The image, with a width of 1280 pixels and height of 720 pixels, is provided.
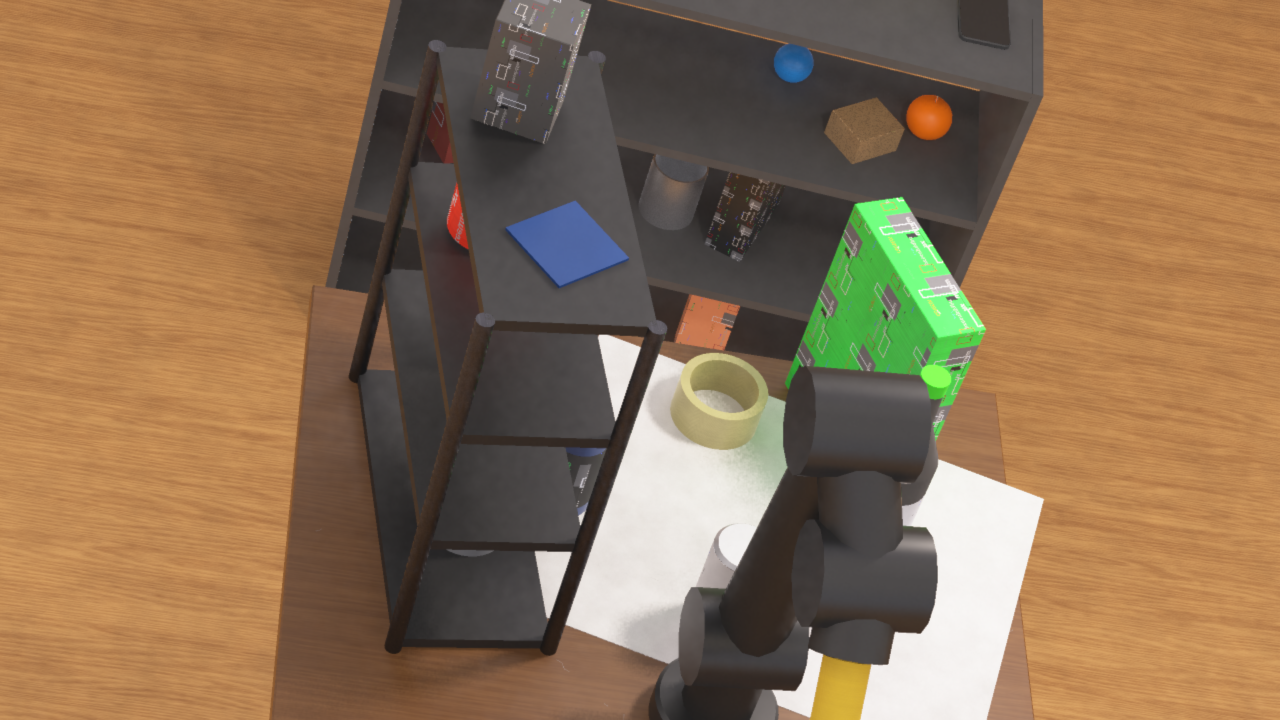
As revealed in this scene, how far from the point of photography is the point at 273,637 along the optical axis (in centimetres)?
416.4

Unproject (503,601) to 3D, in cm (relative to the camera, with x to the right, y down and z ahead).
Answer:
(-13.5, 23.9, 304.6)

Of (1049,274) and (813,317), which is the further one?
(1049,274)

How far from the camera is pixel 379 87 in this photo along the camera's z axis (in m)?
4.229

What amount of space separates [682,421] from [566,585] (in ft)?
1.208

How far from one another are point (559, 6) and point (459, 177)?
0.589ft

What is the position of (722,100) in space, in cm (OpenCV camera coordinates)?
(11.7, -36.8, 435.8)

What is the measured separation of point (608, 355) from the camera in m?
3.331

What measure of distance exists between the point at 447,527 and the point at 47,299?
175.3cm

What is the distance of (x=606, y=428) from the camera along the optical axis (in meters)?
2.821

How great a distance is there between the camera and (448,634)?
3.002 metres

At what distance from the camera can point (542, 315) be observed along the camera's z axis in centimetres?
268.6

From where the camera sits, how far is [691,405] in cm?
324.7

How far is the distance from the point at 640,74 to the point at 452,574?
57.14 inches

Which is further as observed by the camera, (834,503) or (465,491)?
(465,491)

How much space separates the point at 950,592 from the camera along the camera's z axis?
3.210 metres

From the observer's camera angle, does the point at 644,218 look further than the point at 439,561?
Yes

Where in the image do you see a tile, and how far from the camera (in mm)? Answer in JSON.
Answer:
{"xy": [567, 244], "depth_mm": 2750}
